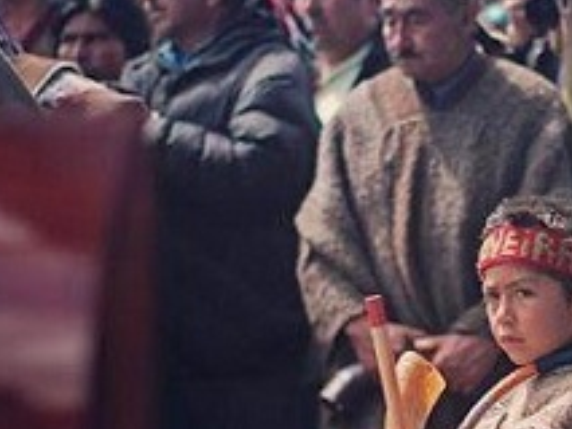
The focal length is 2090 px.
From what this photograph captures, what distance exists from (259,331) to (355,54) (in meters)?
1.25

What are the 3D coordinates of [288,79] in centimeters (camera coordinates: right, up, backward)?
(1, 36, -559)

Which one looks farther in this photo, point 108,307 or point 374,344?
point 374,344

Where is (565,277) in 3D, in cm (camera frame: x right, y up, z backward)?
(58, -13, -430)

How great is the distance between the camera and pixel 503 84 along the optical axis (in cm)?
535

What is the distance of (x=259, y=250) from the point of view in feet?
18.6

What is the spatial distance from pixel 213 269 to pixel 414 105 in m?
0.71

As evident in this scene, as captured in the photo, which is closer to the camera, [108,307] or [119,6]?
[108,307]

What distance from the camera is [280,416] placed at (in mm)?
5715

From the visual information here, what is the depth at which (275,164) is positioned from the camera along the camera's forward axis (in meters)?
5.45

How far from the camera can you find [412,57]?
17.6ft

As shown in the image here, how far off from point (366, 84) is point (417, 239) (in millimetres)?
518

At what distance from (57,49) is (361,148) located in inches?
69.3

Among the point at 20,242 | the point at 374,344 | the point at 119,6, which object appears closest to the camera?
the point at 20,242

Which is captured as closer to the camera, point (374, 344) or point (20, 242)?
point (20, 242)

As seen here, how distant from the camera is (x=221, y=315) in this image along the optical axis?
562 centimetres

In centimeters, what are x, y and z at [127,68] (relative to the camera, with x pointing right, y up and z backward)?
(-46, 43, -623)

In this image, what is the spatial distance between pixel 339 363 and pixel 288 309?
1.08 ft

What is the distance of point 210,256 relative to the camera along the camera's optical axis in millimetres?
5620

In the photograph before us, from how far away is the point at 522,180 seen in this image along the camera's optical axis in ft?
17.1

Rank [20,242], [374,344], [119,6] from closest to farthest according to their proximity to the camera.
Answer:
[20,242] < [374,344] < [119,6]

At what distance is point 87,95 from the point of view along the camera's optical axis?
16.6ft

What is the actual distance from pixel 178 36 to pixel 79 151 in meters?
3.91
